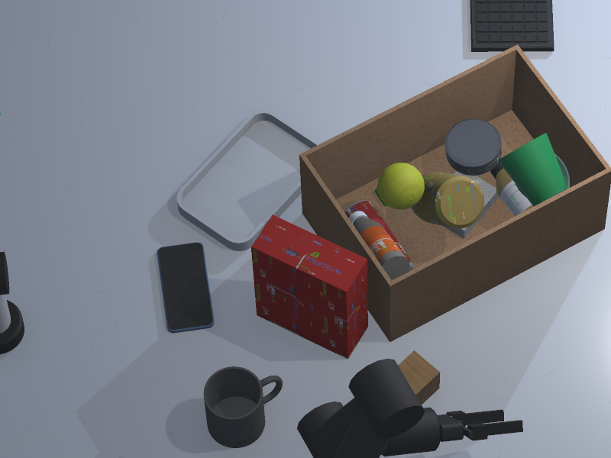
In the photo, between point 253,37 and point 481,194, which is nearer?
point 481,194

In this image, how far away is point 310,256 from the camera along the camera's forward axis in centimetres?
398.5

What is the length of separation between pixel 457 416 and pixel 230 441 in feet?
1.13

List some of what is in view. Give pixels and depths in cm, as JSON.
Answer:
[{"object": "cup", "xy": [535, 169], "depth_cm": 409.0}, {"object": "mug", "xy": [237, 405], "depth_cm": 409.1}]

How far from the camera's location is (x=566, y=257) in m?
4.21

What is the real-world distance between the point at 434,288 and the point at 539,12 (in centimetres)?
57.9

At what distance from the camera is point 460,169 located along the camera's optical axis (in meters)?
4.22

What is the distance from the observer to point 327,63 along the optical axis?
14.431 feet

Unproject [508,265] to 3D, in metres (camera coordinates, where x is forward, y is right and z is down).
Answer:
(4.151, 0.302, 0.054)

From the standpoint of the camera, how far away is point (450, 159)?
13.831 feet

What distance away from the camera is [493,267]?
4130 mm

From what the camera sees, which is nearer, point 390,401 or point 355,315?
point 390,401

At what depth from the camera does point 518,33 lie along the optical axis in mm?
4399

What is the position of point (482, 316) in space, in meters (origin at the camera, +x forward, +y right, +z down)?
(4.161, 0.264, 0.130)

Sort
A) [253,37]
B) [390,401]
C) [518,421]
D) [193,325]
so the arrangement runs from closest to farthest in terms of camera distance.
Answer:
[390,401]
[518,421]
[193,325]
[253,37]

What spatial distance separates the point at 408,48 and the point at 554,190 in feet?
1.44

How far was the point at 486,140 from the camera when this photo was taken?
13.826 feet

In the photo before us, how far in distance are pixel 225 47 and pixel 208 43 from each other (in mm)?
29
